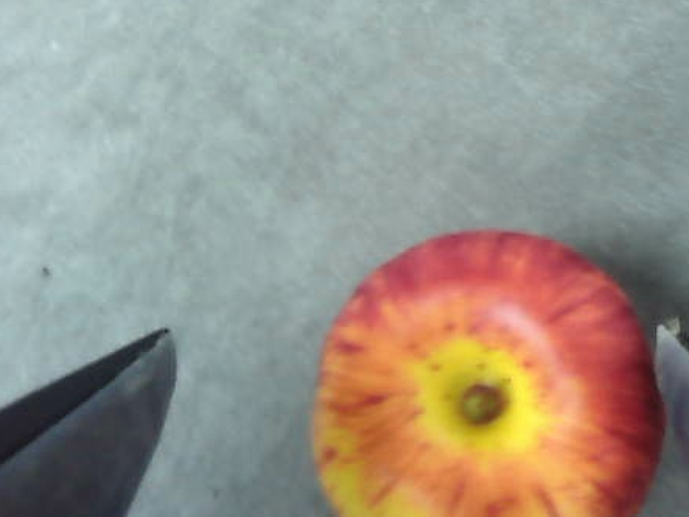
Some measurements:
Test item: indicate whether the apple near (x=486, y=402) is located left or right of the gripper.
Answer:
Right
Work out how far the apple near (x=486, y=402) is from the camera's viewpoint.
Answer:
12.6 centimetres
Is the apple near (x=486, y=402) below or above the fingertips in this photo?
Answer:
Below
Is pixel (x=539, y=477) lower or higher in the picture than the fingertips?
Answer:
Lower
